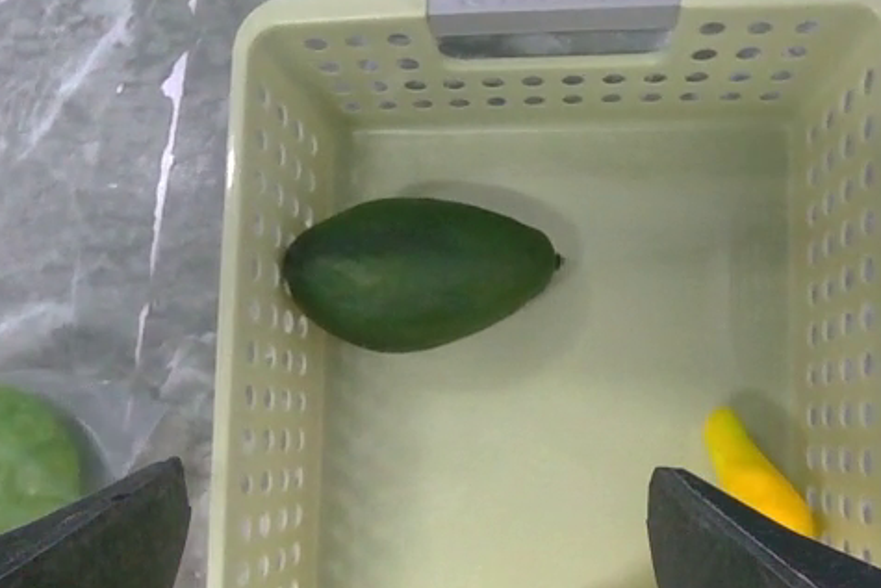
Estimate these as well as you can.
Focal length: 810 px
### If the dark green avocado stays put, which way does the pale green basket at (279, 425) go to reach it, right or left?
Right

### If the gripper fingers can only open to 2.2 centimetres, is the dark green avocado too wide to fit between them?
Yes

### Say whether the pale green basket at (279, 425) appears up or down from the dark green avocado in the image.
Down

